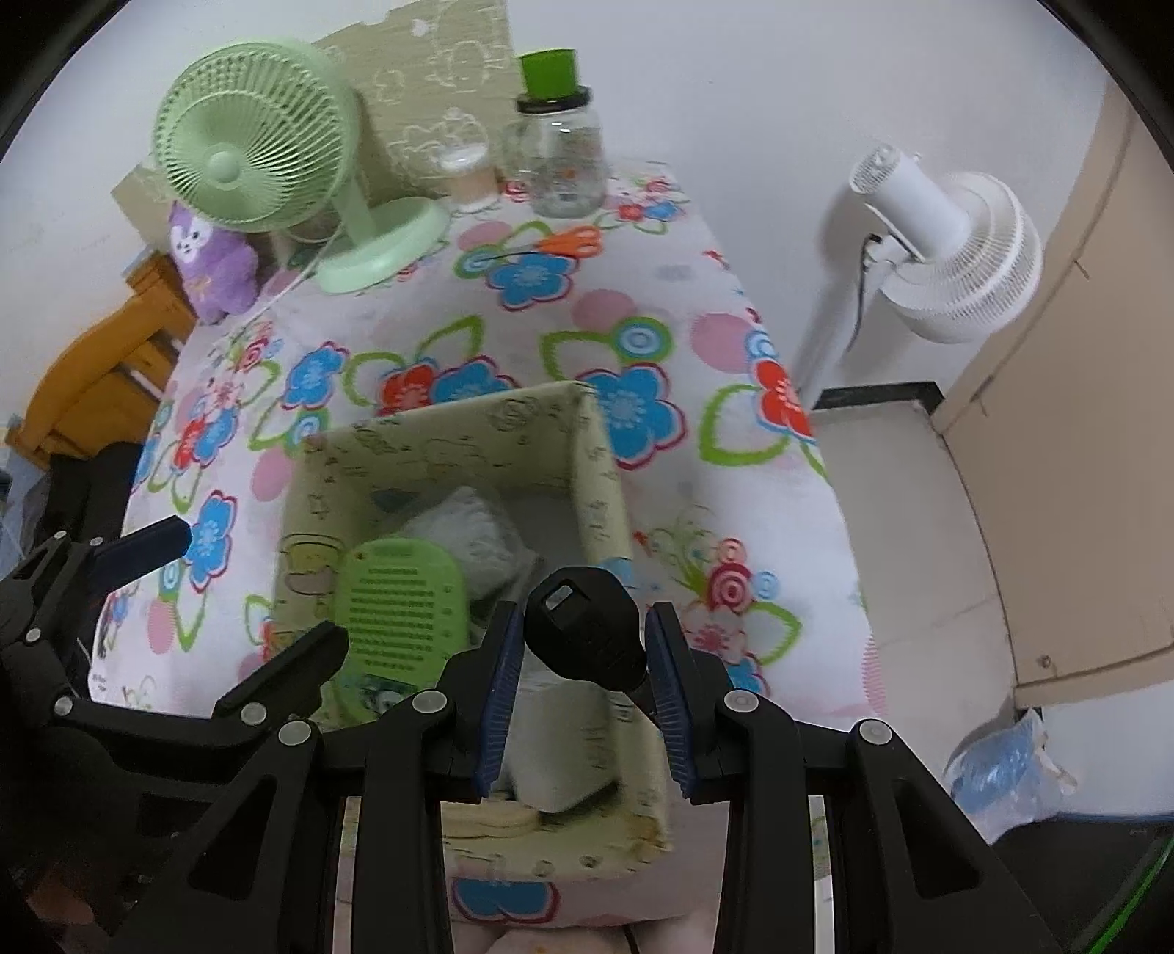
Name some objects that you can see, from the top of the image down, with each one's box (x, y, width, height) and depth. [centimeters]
glass jar: [503, 49, 105, 169]; 33.2 cm
small white-lidded jar: [437, 143, 61, 70]; 38.6 cm
orange scissors: [484, 225, 118, 36]; 38.6 cm
storage box: [272, 382, 398, 499]; 22.4 cm
clear plastic bag: [383, 484, 150, 118]; 21.5 cm
green plastic grater: [334, 537, 136, 184]; 18.7 cm

